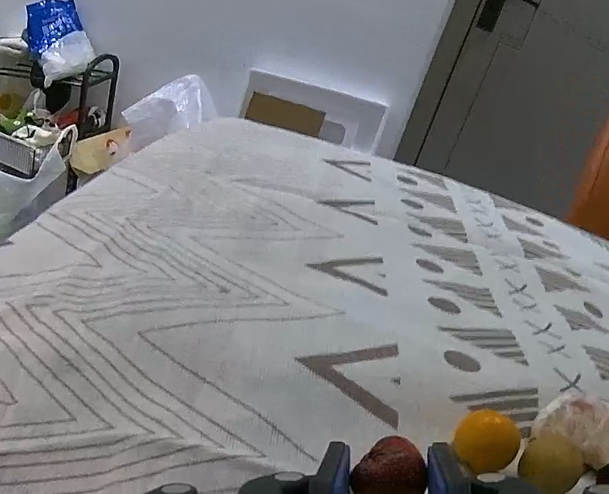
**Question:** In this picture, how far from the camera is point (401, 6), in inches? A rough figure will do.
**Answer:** 58

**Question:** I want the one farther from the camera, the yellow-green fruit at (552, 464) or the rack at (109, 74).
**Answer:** rack

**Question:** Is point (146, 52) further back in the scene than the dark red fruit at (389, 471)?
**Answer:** yep

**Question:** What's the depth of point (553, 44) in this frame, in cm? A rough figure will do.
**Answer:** 142

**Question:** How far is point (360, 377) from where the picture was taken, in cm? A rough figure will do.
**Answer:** 20

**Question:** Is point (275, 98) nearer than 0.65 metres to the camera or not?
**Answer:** nope

